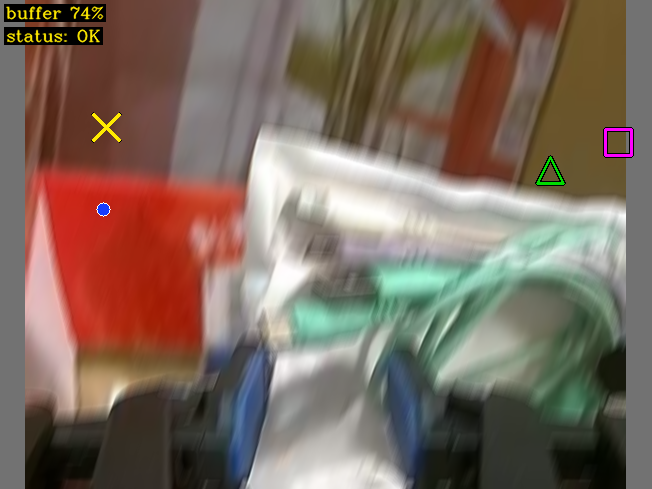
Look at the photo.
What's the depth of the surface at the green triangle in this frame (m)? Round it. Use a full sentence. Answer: The image puts the surface at the green triangle at a depth of 0.76m.
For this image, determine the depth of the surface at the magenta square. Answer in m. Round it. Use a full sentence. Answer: In this image, the depth of the surface at the magenta square is roughly 0.74m.
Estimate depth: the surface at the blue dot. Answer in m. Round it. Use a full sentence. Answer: The distance from the camera to the surface at the blue dot is 0.36m.
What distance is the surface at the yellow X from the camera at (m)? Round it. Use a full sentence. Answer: The camera is separated from the surface at the yellow X by 0.58m.
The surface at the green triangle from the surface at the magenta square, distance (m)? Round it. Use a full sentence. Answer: A straight line from the surface at the green triangle to the surface at the magenta square would be 0.09m long.
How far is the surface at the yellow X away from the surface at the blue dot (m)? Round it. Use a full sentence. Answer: The 3D distance between the surface at the yellow X and the surface at the blue dot comes to 0.25m.
